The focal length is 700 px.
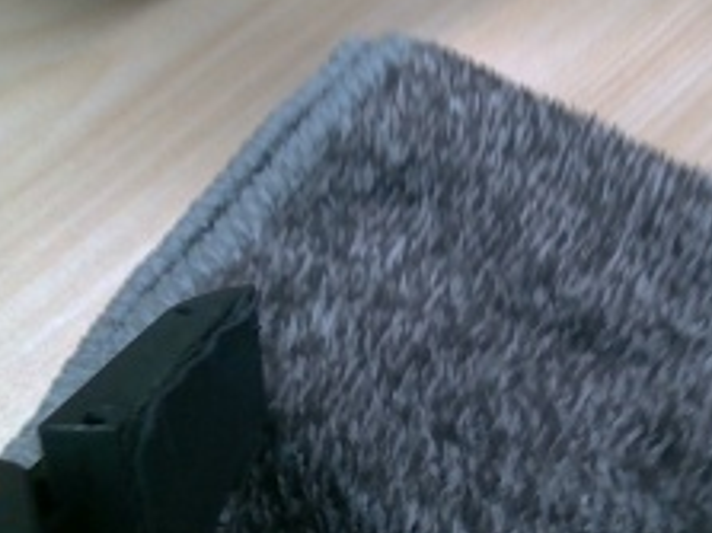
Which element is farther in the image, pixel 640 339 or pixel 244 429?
pixel 640 339

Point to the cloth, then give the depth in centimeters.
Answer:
[534, 323], 11.7 centimeters

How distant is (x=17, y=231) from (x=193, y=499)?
9.7 centimetres

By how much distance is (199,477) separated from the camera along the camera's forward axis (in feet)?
0.258

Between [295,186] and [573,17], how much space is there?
86 mm

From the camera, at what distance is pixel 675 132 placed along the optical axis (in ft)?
0.495

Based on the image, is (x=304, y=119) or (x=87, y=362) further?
(x=304, y=119)

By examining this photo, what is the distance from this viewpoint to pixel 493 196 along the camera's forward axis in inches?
5.31

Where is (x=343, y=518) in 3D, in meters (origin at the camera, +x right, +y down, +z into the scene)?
(-0.002, 0.036, 0.099)

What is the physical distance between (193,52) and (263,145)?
0.115ft

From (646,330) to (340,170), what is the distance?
66mm

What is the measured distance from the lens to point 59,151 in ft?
0.529

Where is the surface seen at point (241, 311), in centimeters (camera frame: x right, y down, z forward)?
(-1.5, 0.6, 9.6)

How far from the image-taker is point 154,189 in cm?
15.5

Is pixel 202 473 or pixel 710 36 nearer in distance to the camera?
pixel 202 473

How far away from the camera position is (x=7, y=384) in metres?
0.137

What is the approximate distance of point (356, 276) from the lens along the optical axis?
0.404ft

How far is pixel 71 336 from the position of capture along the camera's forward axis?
140 mm
